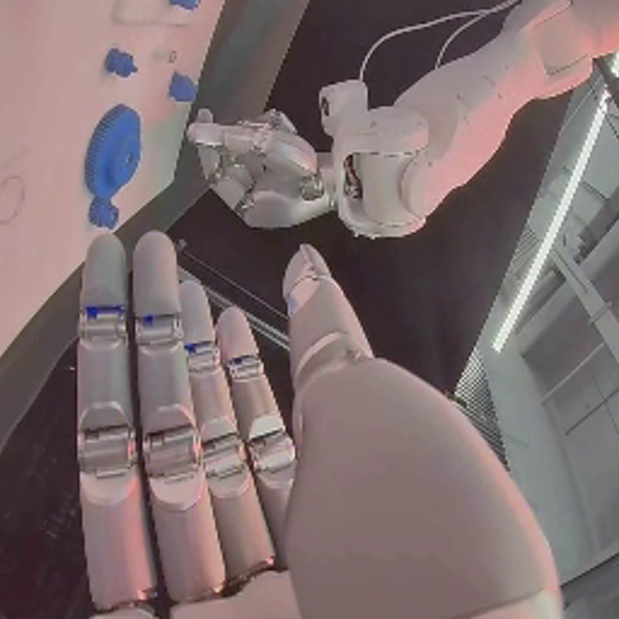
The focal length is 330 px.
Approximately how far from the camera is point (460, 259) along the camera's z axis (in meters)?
1.240

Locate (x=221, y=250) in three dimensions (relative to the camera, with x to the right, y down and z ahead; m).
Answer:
(-0.273, -0.150, 0.999)

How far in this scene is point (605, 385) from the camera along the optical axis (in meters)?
2.022

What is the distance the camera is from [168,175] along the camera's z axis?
1.273 feet

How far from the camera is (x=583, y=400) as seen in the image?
215.4 cm

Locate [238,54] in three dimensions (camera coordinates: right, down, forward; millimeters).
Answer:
(-104, -289, 414)

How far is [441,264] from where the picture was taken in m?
1.234

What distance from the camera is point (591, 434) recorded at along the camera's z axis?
2020mm

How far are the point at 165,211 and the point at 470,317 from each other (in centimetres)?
127.7

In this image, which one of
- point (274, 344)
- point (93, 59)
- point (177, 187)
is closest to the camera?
point (93, 59)

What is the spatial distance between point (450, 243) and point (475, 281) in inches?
7.57

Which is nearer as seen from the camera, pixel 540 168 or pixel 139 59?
pixel 139 59

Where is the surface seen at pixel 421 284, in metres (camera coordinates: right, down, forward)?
(0.440, -0.087, 1.242)

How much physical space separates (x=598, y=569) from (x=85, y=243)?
7.374 feet

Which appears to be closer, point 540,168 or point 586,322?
point 540,168

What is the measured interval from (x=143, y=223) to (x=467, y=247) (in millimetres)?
1207

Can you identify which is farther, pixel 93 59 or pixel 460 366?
pixel 460 366

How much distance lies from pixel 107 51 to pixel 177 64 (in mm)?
113

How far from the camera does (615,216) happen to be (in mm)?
2244

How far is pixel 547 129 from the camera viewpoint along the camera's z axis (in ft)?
3.822

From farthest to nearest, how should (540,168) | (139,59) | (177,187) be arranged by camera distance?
(540,168)
(177,187)
(139,59)

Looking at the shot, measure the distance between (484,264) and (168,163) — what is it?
1275 mm

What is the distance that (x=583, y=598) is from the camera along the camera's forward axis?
1100 mm
